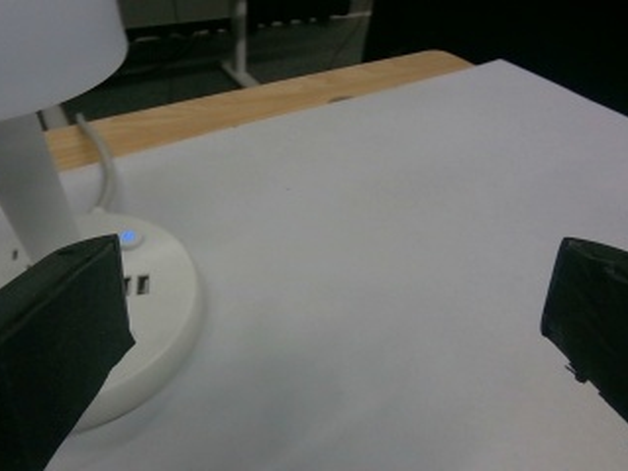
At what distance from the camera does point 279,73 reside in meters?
1.669

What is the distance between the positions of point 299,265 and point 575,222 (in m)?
0.222

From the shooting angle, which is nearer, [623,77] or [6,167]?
[6,167]

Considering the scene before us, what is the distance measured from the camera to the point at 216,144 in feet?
1.150

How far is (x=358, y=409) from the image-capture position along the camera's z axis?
207mm

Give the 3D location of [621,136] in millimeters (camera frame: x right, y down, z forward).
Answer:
(313, -101, 446)

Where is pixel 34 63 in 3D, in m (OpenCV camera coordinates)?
(-0.071, -0.044, 0.105)

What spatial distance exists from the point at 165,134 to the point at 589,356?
0.378 metres

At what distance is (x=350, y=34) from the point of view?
2.034 m

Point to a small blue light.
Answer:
(128, 236)

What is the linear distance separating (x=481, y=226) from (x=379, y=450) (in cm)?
18.6

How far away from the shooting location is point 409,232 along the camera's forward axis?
303 mm

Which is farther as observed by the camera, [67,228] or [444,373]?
[444,373]

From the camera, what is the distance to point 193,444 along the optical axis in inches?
7.28

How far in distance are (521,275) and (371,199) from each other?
11.4cm

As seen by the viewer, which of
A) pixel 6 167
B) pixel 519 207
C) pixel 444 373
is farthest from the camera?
pixel 519 207

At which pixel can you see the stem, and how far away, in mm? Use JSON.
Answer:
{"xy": [26, 185], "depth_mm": 147}

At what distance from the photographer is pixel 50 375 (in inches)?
2.58

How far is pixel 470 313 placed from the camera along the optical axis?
0.259 m
